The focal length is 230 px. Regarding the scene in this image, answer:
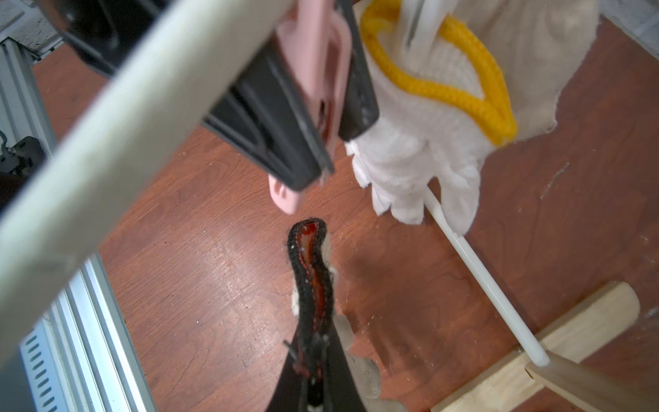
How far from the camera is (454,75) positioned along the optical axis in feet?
0.275

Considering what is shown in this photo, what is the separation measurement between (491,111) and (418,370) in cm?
26.2

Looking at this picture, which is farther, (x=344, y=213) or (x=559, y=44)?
(x=344, y=213)

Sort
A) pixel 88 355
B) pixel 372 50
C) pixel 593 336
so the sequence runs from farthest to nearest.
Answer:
pixel 88 355
pixel 593 336
pixel 372 50

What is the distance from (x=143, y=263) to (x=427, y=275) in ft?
1.166

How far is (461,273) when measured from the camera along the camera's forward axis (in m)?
0.265

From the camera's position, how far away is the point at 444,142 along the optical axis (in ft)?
0.316

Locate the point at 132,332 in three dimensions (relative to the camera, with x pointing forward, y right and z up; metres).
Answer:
(0.284, -0.251, -0.150)

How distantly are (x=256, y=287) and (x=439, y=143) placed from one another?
255 millimetres

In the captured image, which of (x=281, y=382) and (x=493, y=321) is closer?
(x=281, y=382)

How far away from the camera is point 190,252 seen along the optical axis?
0.961 feet

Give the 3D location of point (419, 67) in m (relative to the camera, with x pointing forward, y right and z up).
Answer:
(0.085, 0.032, 0.047)

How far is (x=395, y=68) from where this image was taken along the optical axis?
0.280 ft

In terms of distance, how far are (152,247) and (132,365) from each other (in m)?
0.134

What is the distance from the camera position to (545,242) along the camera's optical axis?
0.866ft

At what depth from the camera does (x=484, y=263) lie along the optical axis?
0.265 meters

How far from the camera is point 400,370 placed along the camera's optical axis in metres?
0.256

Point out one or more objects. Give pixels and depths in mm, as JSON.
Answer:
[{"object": "yellow-edged cuff", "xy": [475, 107], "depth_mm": 81}]
